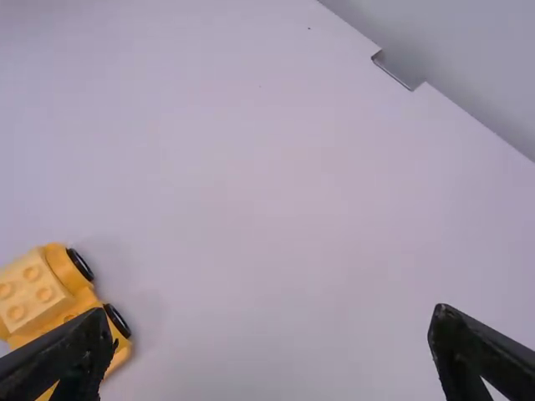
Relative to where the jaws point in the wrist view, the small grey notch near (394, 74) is 4 centimeters up.
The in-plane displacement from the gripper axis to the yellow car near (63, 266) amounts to 13 centimeters to the left and 5 centimeters down.
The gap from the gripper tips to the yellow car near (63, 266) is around 17 centimeters.
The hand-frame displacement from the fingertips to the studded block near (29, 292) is 14 centimeters to the left, 6 centimeters down and 8 centimeters forward.
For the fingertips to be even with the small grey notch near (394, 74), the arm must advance 34 centimeters.
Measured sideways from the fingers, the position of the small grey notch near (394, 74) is 15 centimeters to the right.
